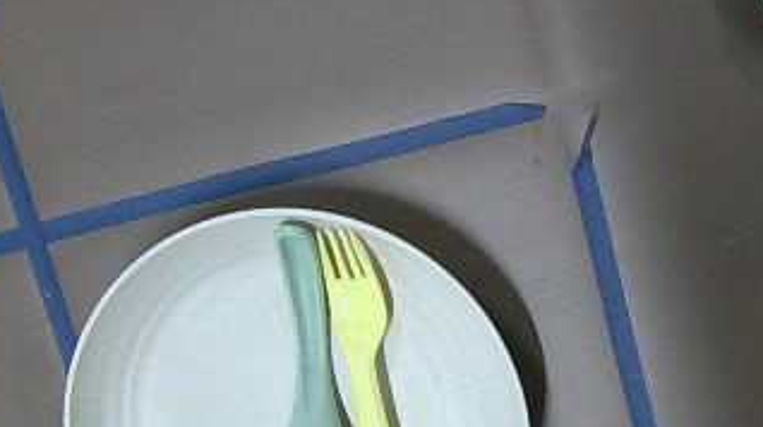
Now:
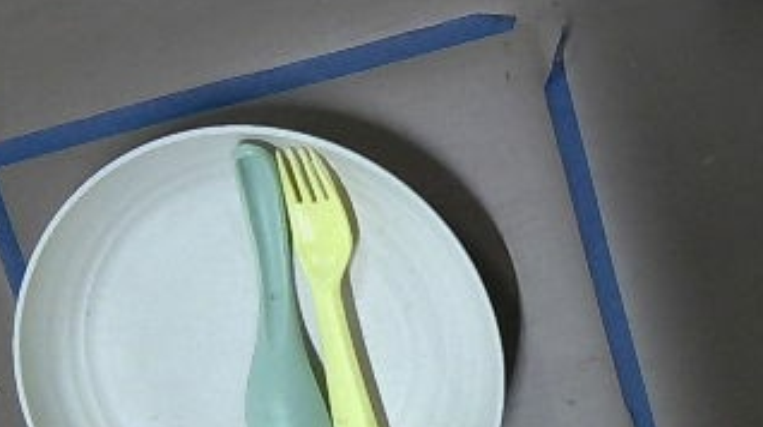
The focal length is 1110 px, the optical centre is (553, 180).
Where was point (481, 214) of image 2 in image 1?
[510, 291]
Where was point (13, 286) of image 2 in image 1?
[63, 355]
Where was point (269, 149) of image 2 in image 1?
[311, 230]
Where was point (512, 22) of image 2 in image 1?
[542, 111]
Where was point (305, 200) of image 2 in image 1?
[343, 277]
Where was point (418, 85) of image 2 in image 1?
[452, 168]
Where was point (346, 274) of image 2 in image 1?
[381, 348]
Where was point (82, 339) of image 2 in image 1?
[128, 405]
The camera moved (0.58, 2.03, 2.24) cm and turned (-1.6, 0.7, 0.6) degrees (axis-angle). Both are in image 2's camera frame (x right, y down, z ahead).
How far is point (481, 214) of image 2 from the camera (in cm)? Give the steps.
Match in image 1: (510, 291)
Lens distortion: small
Corrected for the turn = (510, 291) rotated by (1.6, -0.7, -0.6) degrees = (498, 260)
Parallax in y = 260 − 214 = 46 px
Pixels from centre = 260 − 180 = 80 px
Depth = (focal length × move down − pixels from centre × move ahead) ÷ parallax = (1110 × 2.03 − 80 × 2.24) ÷ 46 = (2253.3 − 179.2) ÷ 46 = 2074.1 ÷ 46 = 45.1 cm
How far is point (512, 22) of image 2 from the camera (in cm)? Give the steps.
Match in image 1: (542, 111)
Lens distortion: small
Corrected for the turn = (542, 111) rotated by (1.6, -0.7, -0.6) degrees = (528, 80)
Parallax in y = 80 − 22 = 58 px
Pixels from centre = 80 − 180 = -100 px
Depth = (focal length × move down − pixels from centre × move ahead) ÷ parallax = (1110 × 2.03 − (-100) × 2.24) ÷ 58 = (2253.3 − (-224)) ÷ 58 = 2477.3 ÷ 58 = 42.7 cm
